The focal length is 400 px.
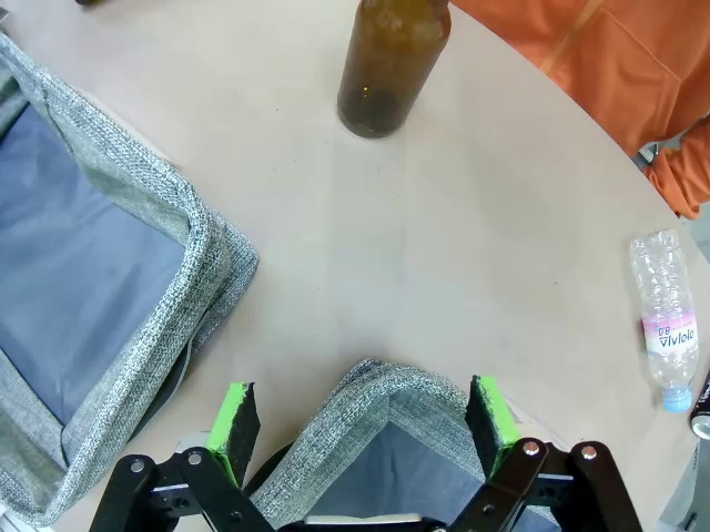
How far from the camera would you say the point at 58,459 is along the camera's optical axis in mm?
202

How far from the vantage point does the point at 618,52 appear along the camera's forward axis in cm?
28.5

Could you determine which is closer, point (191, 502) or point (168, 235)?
point (191, 502)

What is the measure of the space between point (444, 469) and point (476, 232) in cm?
17.7

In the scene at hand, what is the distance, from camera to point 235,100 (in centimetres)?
28.0

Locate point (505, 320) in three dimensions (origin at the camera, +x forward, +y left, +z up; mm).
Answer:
(287, -114, -35)

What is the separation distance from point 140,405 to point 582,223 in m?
0.358

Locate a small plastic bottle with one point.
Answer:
(666, 321)

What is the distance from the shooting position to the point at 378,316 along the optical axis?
10.73 inches

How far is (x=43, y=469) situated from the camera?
0.184 metres

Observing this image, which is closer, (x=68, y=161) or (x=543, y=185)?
(x=68, y=161)

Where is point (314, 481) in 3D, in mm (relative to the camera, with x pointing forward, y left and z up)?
(241, 26, -138)

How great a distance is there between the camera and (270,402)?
0.829ft

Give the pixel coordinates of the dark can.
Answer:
[702, 412]

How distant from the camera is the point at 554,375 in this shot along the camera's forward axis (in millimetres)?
287

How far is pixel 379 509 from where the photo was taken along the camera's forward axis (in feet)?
0.813

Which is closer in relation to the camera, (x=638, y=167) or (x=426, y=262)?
(x=426, y=262)

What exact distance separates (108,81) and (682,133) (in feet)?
1.954

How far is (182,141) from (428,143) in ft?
0.619
